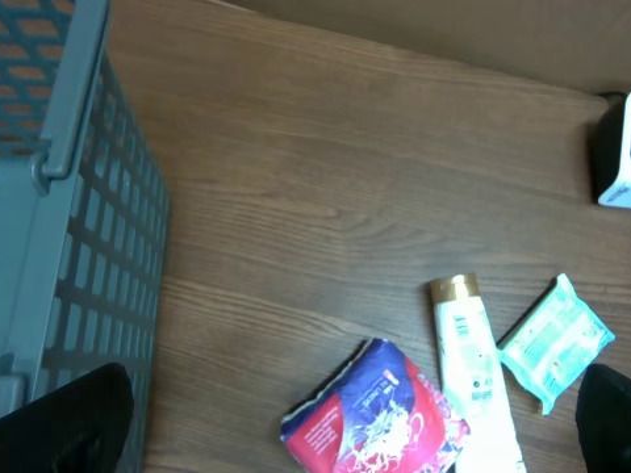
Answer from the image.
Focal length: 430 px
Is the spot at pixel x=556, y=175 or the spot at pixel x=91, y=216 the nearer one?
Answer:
the spot at pixel x=91, y=216
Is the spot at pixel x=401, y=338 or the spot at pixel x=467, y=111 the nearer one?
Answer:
the spot at pixel x=401, y=338
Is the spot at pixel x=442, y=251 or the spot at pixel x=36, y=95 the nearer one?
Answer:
the spot at pixel x=36, y=95
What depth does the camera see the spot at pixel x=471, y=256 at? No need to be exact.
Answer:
48 cm
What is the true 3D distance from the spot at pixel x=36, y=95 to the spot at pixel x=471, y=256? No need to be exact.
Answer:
47 cm
